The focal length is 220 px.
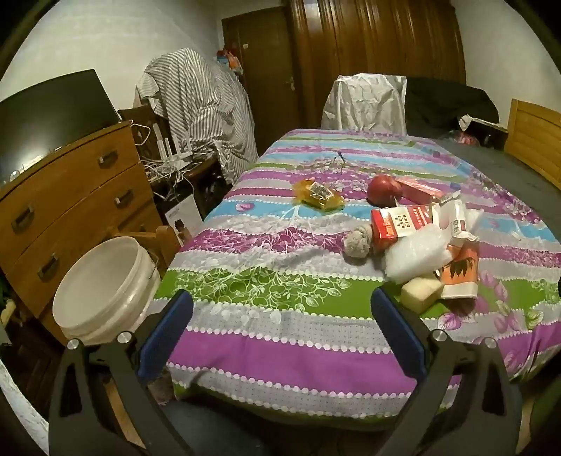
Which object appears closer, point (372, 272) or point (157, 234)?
point (372, 272)

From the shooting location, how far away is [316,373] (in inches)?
6.82

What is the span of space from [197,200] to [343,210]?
3.243 feet

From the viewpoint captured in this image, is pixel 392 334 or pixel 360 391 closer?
pixel 392 334

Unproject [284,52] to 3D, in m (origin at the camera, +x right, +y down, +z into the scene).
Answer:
(0.020, -2.205, 1.960)

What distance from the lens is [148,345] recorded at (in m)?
0.06

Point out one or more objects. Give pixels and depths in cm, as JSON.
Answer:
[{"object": "white bucket", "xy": [104, 284], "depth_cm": 37.3}]

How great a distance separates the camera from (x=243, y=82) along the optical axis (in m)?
2.16

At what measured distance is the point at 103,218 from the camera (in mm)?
625

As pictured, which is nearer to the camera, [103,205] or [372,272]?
[372,272]

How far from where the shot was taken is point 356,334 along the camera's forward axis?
200mm

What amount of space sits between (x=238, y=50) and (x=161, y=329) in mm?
3116

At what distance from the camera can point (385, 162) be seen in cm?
69.6

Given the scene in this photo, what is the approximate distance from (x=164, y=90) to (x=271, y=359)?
1.69 m

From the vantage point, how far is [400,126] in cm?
141.4

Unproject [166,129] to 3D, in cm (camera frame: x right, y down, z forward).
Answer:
(-85.1, -75.0, 128.7)

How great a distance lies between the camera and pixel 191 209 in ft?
3.79

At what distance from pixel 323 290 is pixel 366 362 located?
0.349 ft
